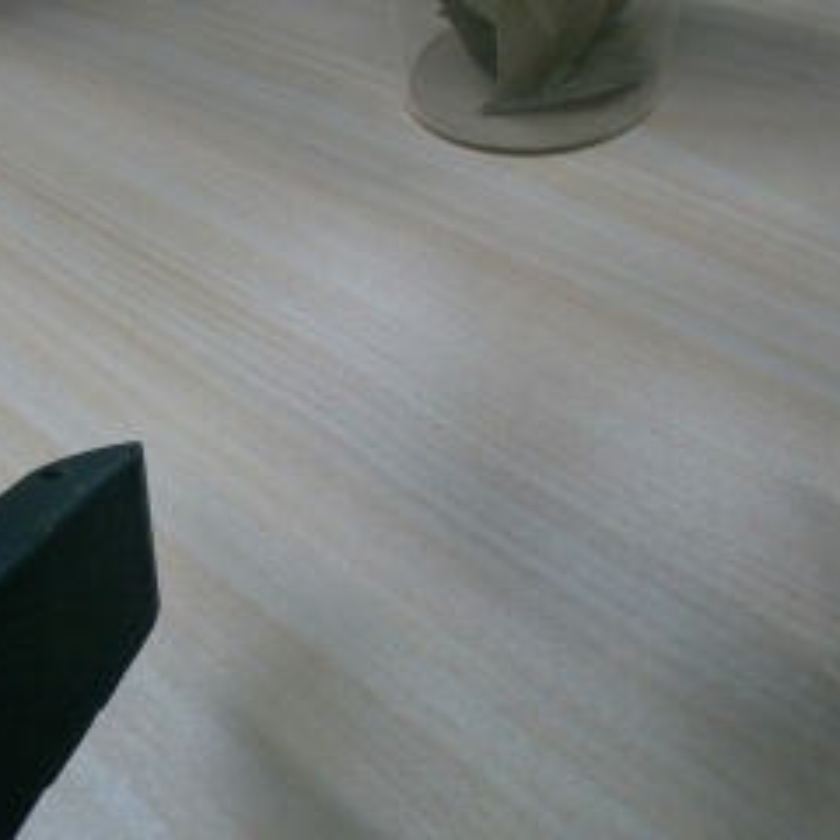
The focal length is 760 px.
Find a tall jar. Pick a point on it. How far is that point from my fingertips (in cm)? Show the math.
Where the fingertips would meet: pixel (500, 464), depth ~ 11.2 cm
Tall jar: pixel (537, 75), depth ~ 16.1 cm
Forward = object depth - fingertip depth = 16.1 - 11.2 = 4.9 cm
Right of the fingertips ~ 1.2 cm
Down from the fingertips ~ -8.0 cm
Total distance = sqrt(forward**2 + right**2 + down**2) = sqrt(4.9**2 + 1.2**2 + (-8.0)**2) = 9.5 cm
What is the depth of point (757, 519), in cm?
11.6
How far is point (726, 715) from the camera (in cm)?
10.1
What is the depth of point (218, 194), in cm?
17.1
